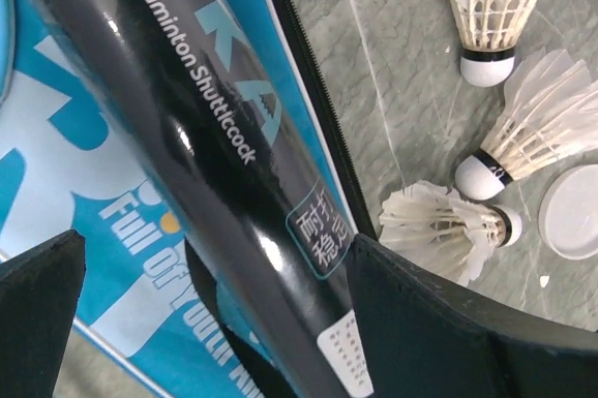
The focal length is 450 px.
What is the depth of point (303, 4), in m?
0.234
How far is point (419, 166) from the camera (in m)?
0.271
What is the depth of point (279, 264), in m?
0.183
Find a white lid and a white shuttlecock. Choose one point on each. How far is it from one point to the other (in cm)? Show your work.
White lid: pixel (584, 209), depth ~ 30.3 cm
White shuttlecock: pixel (565, 116), depth ~ 22.7 cm
Offset in the image plane ~ 8.7 cm
Depth offset = 30.3 - 22.7 = 7.6 cm
Total distance = sqrt(offset in the image plane**2 + depth offset**2) = sqrt(8.7**2 + 7.6**2) = 11.6 cm
